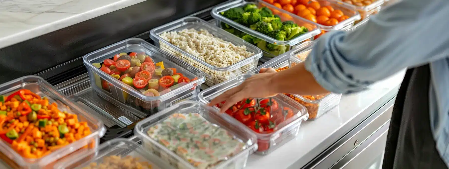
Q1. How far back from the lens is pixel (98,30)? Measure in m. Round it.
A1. 1.13 m, roughly.

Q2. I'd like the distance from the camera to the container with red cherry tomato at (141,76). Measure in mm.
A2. I'd say 1037 mm.

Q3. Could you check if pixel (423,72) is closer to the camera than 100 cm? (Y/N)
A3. Y

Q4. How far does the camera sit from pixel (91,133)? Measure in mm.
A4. Roughly 889 mm from the viewpoint.

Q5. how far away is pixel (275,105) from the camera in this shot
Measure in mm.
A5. It's about 985 mm away.

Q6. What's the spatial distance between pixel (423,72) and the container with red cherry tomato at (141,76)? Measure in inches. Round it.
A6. approx 18 in

